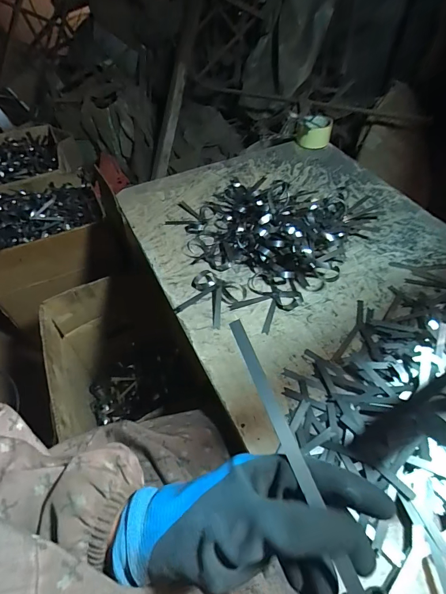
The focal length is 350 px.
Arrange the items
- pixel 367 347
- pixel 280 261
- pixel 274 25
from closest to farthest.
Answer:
pixel 367 347 → pixel 280 261 → pixel 274 25

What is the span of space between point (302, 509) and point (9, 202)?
3.552 ft

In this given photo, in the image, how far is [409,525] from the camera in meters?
0.360

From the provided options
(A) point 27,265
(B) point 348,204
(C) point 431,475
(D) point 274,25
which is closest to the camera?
(C) point 431,475

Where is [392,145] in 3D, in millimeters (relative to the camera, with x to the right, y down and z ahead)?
(695, -624, 1424)

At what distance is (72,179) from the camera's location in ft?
3.510

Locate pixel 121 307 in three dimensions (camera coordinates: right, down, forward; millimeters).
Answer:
(-289, 31, 992)

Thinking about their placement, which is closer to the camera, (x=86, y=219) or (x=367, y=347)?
(x=367, y=347)

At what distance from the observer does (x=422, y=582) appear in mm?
336

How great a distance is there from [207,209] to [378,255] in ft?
1.094

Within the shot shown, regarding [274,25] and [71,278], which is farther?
[274,25]

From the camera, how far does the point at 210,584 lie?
0.202 m

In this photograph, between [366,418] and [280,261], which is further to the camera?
[280,261]

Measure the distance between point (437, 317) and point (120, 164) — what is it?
5.257 feet

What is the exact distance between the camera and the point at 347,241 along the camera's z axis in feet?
2.083

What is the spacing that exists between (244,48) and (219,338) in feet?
5.521

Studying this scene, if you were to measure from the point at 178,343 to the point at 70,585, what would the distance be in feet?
2.870

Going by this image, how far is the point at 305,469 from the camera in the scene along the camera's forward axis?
0.765ft

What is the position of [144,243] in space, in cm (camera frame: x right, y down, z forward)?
(-14.4, -9.9, 63.5)

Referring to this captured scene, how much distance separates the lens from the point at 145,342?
105.2 cm

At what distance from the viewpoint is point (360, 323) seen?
524 millimetres

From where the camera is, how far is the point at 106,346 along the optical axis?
1022 millimetres

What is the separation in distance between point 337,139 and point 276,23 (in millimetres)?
535
